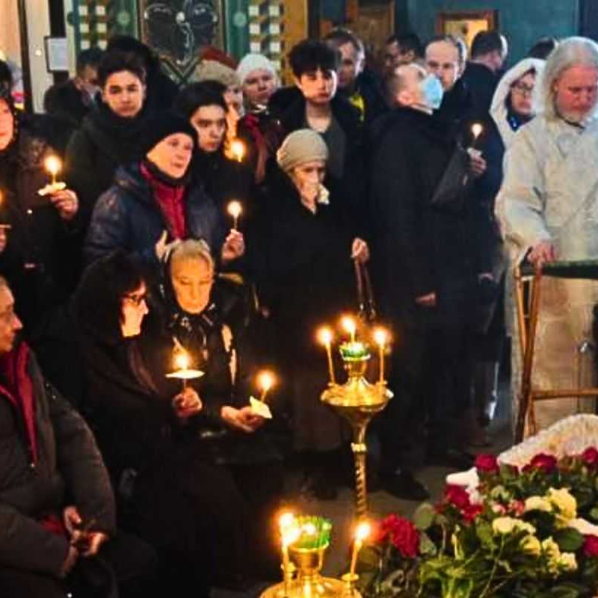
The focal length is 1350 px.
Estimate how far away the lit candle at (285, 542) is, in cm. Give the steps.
Edge pixels: (286, 509), (291, 583)
Physical size ≈ 10.5 cm
Apparent size = √((291 - 286)² + (583 - 509)²) = 74 px
Distance = focal length · physical size / apparent size = 1350 · 10.5 / 74 = 191.6 cm
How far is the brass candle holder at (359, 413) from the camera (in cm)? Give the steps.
Edge pixels: (355, 340), (363, 518)
Physical size ≈ 36.5 cm
Apparent size = √((363 - 355)² + (518 - 340)²) = 178 px
Distance = focal length · physical size / apparent size = 1350 · 36.5 / 178 = 276.8 cm
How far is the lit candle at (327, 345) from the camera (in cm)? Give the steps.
Edge pixels: (322, 326), (335, 383)
Physical size ≈ 12.4 cm
Apparent size = √((335 - 322)² + (383 - 326)²) = 58 px
Distance = focal length · physical size / apparent size = 1350 · 12.4 / 58 = 288.6 cm
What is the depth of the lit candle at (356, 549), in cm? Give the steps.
Edge pixels: (367, 520), (349, 574)
Physical size ≈ 9.1 cm
Apparent size = √((367 - 349)² + (574 - 520)²) = 57 px
Distance = focal length · physical size / apparent size = 1350 · 9.1 / 57 = 215.5 cm
